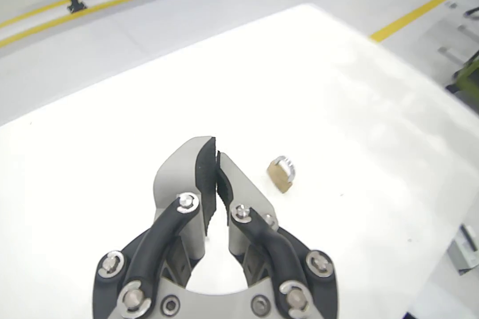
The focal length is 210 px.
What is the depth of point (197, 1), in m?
1.719
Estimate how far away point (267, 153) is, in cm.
35.6
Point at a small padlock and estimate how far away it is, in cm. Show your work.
Pixel: (281, 175)
Edge pixels: (273, 160), (291, 185)
Span in the image = sqrt((291 - 273)^2 + (185 - 160)^2) = 31 px
Real span ≈ 4.2 cm
Depth = focal length * real span / span in the image = 210 * 4.2 / 31 = 28.5 cm
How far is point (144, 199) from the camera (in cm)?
30.6
